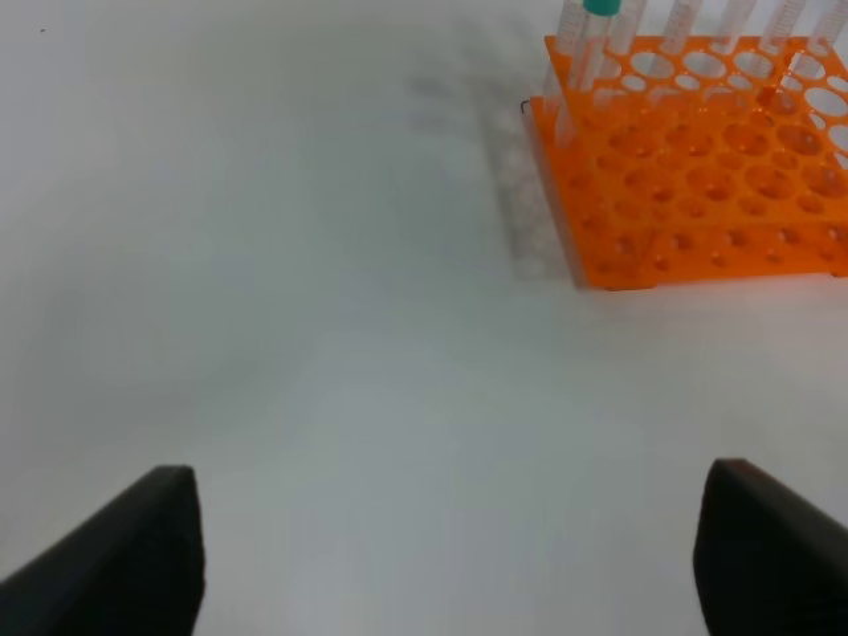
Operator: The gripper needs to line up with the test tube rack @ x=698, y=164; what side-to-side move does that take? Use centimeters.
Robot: right: 15.1
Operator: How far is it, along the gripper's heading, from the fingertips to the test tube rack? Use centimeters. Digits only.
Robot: 35.7
